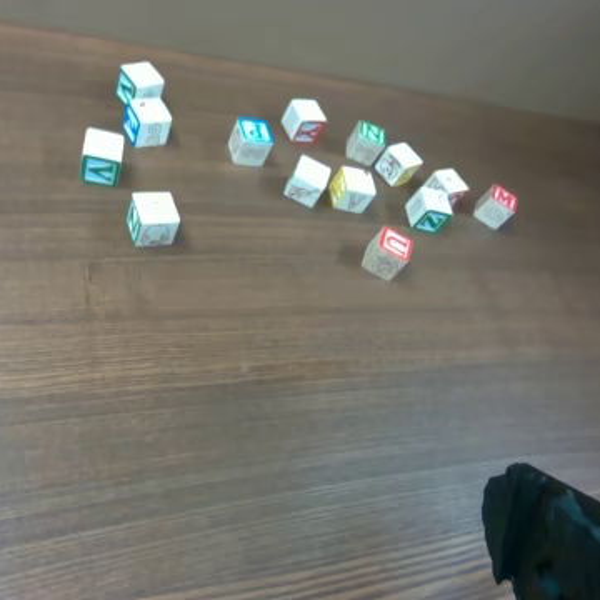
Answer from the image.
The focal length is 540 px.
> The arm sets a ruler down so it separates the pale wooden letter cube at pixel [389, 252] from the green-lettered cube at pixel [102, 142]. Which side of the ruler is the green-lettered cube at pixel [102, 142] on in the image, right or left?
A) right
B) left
B) left
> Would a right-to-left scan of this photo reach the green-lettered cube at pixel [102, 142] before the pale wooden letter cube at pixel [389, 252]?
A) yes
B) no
B) no
